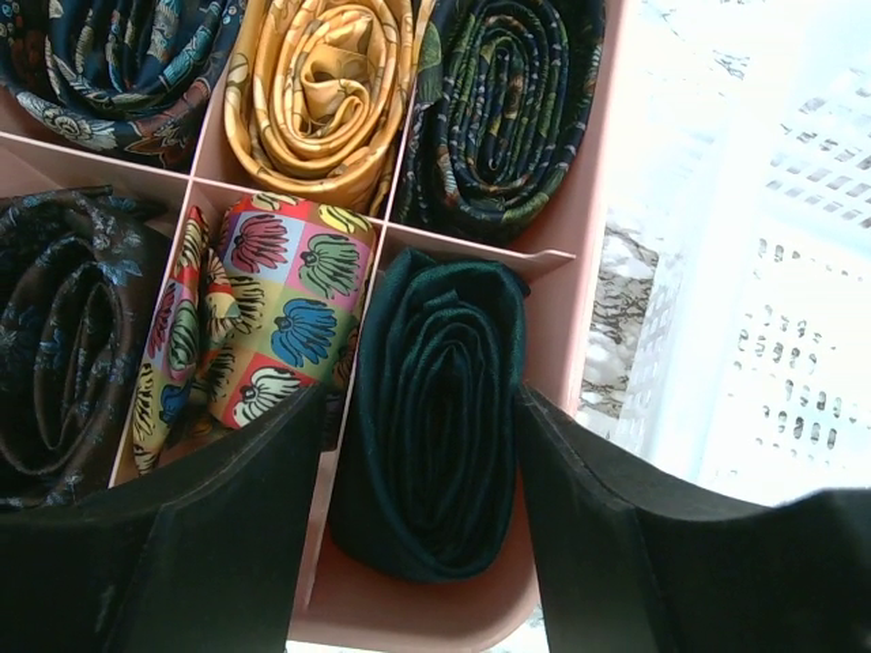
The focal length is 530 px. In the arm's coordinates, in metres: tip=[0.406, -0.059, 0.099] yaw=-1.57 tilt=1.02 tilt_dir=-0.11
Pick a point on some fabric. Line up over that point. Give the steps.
Fabric: pixel (422, 504)
Going straight down, the gripper lands at: (413, 400)
Error right in the picture ≈ 0.003 m
Error up in the picture ≈ -0.030 m
Picture right, in the arm's axes = (cos(yaw), sin(yaw)) = (cos(-1.57), sin(-1.57)) = (0.001, -1.000)
Picture up, in the arm's axes = (-sin(yaw), cos(yaw)) = (1.000, 0.001)
Move = error right × picture right + error up × picture up = 0.003 × (0.001, -1.000) + (-0.030) × (1.000, 0.001) = (-0.030, -0.003) m
Target = tip + move = (0.406, -0.059) + (-0.030, -0.003) = (0.376, -0.062) m
Length of the move = √((-0.030)² + (-0.003)²) = 0.030 m
Already lined up (within 0.02 m)? 0.030 ≥ 0.02, so no
